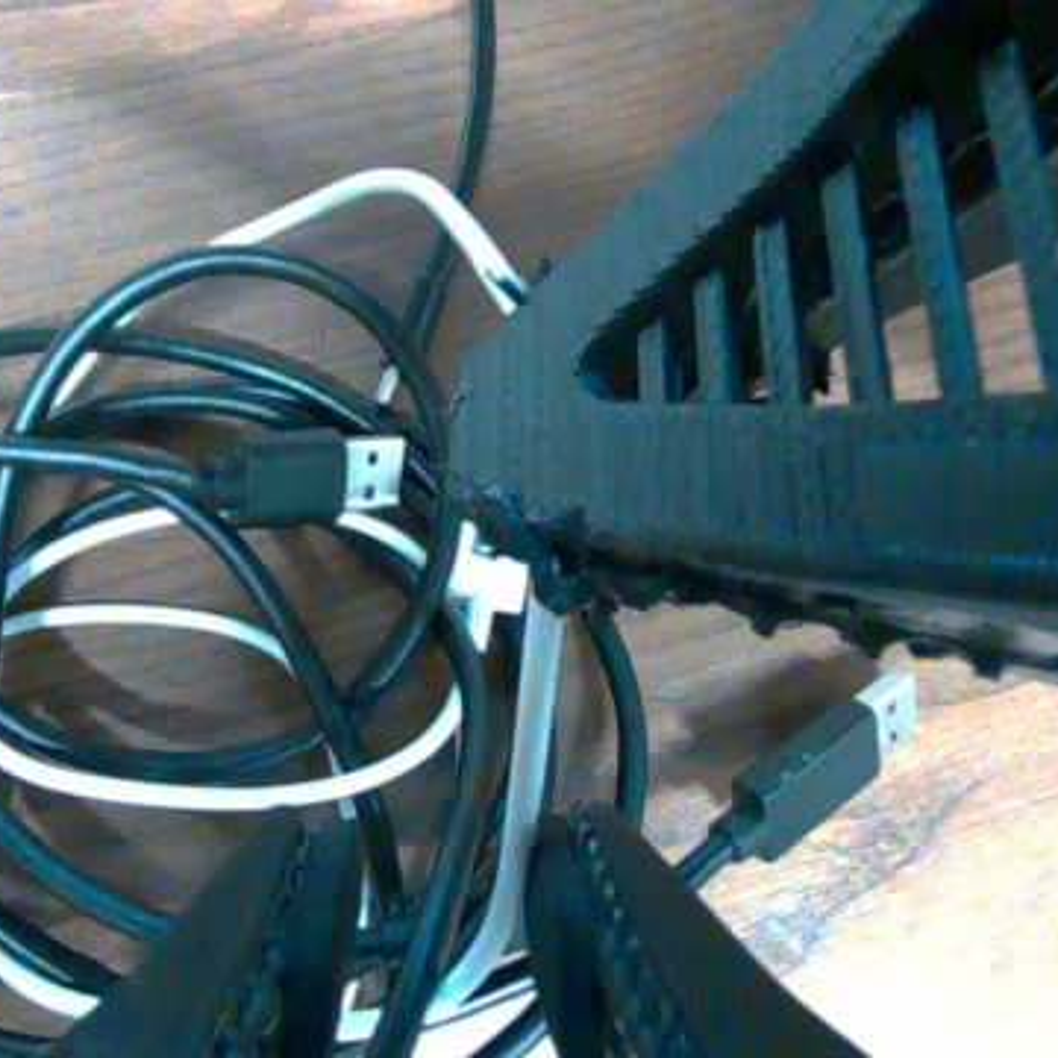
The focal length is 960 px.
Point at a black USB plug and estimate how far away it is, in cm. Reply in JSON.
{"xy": [298, 474], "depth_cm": 15.0}
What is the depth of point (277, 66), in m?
0.197
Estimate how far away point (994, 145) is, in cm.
5.8
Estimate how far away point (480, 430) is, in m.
0.078
